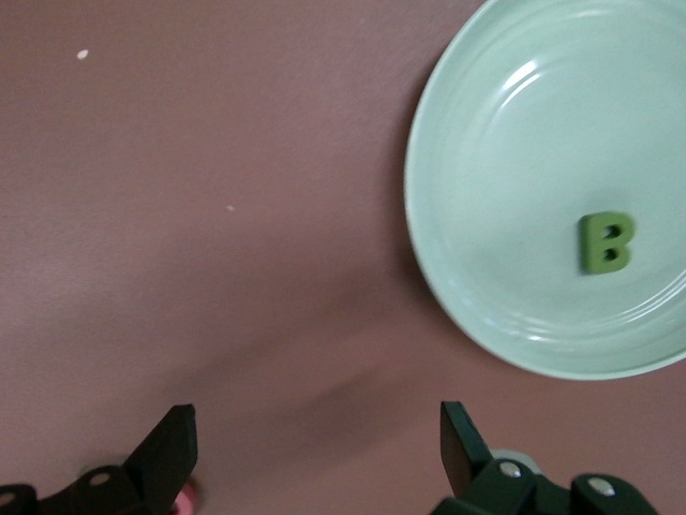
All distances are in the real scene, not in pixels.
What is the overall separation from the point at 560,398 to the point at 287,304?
6.48 inches

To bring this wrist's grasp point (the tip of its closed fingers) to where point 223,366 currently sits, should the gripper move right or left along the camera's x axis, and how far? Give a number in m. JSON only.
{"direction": "left", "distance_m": 0.055}

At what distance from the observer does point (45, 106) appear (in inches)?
7.78

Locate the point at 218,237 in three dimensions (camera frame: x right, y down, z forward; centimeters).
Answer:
(-6.5, -1.1, 21.2)

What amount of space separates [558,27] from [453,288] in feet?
0.440

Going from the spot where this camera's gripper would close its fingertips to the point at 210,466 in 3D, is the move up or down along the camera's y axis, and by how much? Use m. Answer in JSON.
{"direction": "down", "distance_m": 0.058}

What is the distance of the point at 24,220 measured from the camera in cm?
20.6

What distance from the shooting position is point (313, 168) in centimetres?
20.8

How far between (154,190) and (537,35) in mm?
201

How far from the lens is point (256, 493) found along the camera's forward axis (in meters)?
0.239

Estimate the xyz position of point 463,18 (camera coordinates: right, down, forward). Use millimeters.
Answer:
(57, -116, 199)

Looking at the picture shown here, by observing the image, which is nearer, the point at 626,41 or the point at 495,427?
the point at 626,41

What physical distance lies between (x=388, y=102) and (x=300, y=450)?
0.194 m

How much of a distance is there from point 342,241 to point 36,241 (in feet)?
0.509

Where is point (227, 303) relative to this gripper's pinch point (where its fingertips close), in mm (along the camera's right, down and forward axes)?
(-51, -37, 55)

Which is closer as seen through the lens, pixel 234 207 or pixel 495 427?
pixel 234 207

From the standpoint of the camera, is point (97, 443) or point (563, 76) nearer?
point (563, 76)

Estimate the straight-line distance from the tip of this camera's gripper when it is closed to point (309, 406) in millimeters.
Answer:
71

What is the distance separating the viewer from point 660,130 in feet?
0.683

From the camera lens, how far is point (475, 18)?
17.4 centimetres

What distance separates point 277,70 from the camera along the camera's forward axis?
199mm

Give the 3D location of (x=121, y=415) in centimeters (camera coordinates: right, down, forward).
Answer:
(-12.3, 8.6, 22.7)

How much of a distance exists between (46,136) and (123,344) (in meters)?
0.111

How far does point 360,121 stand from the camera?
0.673 ft

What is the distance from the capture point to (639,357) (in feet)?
0.698
